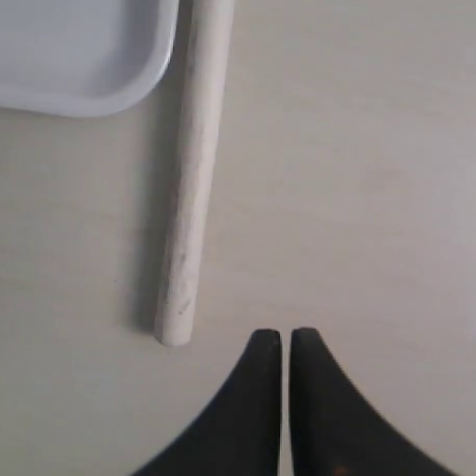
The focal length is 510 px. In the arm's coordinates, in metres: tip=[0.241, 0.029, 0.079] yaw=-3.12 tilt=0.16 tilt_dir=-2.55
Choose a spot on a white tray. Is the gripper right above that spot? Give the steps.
White tray: pixel (70, 56)
Where the gripper would land: (251, 249)
Offset right in the picture ≈ -0.064 m
Offset up in the picture ≈ 0.072 m
Picture right, in the arm's axes = (cos(yaw), sin(yaw)) = (cos(-3.12), sin(-3.12)) = (-1.000, -0.022)
Picture up, in the arm's axes = (-sin(yaw), cos(yaw)) = (0.022, -1.000)
Move = offset right × picture right + offset up × picture up = -0.064 × (-1.000, -0.022) + 0.072 × (0.022, -1.000) = (0.066, -0.071) m
New position = tip + move = (0.241, 0.029) + (0.066, -0.071) = (0.307, -0.042) m
Length of the move = √(0.066² + (-0.071)²) = 0.097 m
Lined up (within 0.02 m)? 0.097 ≥ 0.02, so no
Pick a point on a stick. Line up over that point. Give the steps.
Stick: pixel (201, 54)
Where the gripper would land: (251, 249)
Offset right in the picture ≈ -0.018 m
Offset up in the picture ≈ 0.074 m
Picture right, in the arm's axes = (cos(yaw), sin(yaw)) = (cos(-3.12), sin(-3.12)) = (-1.000, -0.022)
Picture up, in the arm's axes = (-sin(yaw), cos(yaw)) = (0.022, -1.000)
Move = offset right × picture right + offset up × picture up = -0.018 × (-1.000, -0.022) + 0.074 × (0.022, -1.000) = (0.020, -0.074) m
New position = tip + move = (0.241, 0.029) + (0.020, -0.074) = (0.261, -0.045) m
Length of the move = √(0.020² + (-0.074)²) = 0.077 m
Lined up before the move (within 0.02 m)? 0.077 ≥ 0.02, so no
